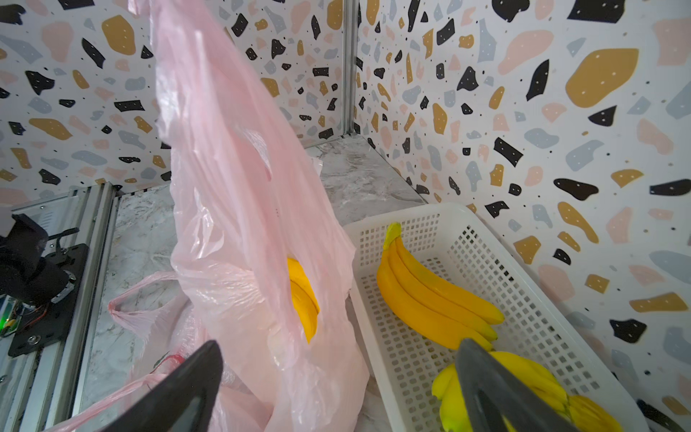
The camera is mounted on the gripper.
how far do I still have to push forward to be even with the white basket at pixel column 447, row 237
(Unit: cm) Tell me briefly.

The white basket: 35.2 cm.

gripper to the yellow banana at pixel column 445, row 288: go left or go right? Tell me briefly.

I'd say right.

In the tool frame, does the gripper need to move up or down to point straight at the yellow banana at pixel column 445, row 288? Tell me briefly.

Shift down.

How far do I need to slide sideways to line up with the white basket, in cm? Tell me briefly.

For the white basket: 21.1 cm right.

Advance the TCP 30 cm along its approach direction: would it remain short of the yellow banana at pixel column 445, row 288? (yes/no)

No

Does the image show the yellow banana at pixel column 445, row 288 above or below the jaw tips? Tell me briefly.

In the image, the yellow banana at pixel column 445, row 288 is above the jaw tips.

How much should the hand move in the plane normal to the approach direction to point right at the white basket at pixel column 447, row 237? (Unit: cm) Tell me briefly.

The gripper should go 21.1 cm right and 16.6 cm down.

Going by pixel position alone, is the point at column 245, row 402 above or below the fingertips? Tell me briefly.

The point at column 245, row 402 appears below the fingertips in the photo.

